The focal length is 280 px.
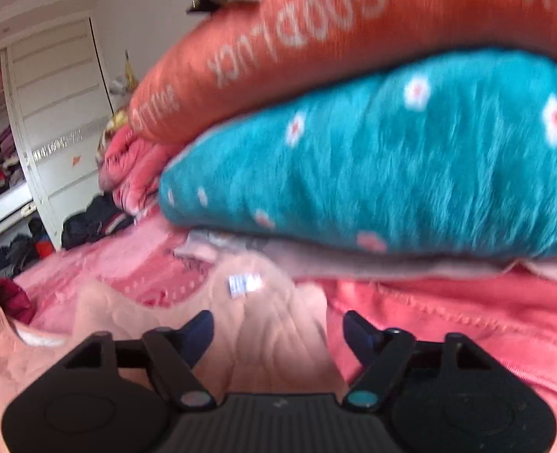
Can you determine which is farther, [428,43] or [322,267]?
[322,267]

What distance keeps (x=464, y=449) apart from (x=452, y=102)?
0.540 feet

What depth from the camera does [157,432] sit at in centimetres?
4.0

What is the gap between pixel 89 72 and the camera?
1766 millimetres

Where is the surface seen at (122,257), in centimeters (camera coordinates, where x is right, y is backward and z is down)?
(-34.0, -55.1, 6.2)

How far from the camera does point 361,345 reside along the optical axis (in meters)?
0.101

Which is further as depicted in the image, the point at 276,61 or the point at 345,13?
the point at 276,61

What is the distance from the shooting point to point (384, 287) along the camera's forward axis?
245 millimetres

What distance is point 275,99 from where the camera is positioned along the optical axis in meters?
0.259

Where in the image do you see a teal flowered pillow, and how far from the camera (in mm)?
(394,165), 164 mm

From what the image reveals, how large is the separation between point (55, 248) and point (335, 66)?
2420 millimetres

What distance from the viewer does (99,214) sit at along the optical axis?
0.883 meters

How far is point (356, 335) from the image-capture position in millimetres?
107

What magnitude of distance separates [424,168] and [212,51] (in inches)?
8.90

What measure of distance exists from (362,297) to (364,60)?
20.3cm

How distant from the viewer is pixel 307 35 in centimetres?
17.1

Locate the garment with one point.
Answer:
(266, 340)

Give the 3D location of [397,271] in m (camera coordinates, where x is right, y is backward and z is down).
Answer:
(0.104, -0.229, 0.038)

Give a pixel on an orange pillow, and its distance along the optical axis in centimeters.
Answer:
[299, 46], 18.2 centimeters

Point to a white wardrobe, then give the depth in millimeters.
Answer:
(57,108), 1630 millimeters

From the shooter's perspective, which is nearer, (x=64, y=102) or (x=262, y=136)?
(x=262, y=136)
